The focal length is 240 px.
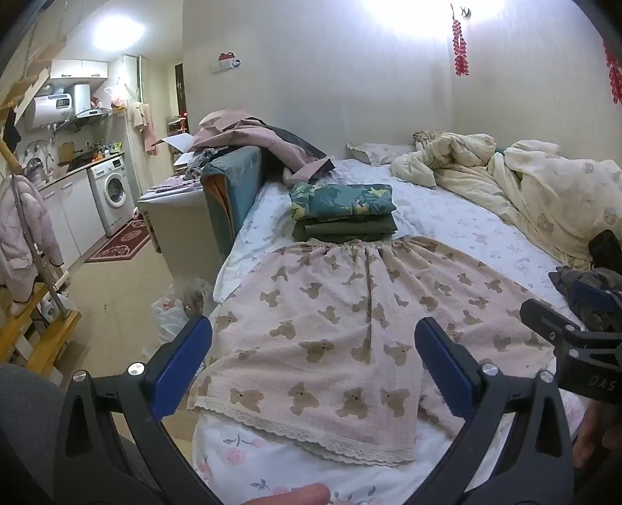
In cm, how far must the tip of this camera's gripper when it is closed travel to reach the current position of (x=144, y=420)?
10.1

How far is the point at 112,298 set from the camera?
1.11m

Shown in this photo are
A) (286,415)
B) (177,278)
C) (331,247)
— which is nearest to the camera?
(286,415)

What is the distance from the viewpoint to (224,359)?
11.31 inches

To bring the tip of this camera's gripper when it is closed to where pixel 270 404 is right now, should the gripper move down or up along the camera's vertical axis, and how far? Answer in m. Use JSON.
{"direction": "down", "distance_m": 0.147}

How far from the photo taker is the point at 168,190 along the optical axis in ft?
2.54

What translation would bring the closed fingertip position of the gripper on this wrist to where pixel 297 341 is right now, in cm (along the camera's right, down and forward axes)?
(-2.1, 9.9, 20.6)

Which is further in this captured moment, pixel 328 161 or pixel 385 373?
pixel 328 161

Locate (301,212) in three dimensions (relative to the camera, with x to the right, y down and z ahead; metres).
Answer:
(-0.027, -0.097, 0.605)

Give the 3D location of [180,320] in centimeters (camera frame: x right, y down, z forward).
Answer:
(-47.9, 25.6, 75.7)

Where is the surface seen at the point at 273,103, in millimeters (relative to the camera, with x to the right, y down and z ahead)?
(-282, -1057, 1486)

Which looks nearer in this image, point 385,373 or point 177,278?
point 385,373

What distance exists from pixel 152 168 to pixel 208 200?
116.74 inches

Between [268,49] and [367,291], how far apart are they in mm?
1794

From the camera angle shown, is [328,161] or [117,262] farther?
[117,262]

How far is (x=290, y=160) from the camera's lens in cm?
101.7

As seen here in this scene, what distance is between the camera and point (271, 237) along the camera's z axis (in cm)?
60.8

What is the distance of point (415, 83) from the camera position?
1436mm

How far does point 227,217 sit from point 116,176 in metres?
2.57

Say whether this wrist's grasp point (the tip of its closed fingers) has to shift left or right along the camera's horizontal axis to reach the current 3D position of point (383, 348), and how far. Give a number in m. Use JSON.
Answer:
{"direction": "right", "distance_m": 0.104}

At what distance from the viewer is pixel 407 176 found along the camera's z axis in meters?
1.09

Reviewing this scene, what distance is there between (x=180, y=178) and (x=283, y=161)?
46.2 centimetres

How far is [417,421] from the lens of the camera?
0.22 metres

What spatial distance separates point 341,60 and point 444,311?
1793 millimetres

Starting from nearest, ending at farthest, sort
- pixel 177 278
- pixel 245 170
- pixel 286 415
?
1. pixel 286 415
2. pixel 245 170
3. pixel 177 278

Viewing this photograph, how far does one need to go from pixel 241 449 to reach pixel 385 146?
5.921 feet

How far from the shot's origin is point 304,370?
0.952 ft
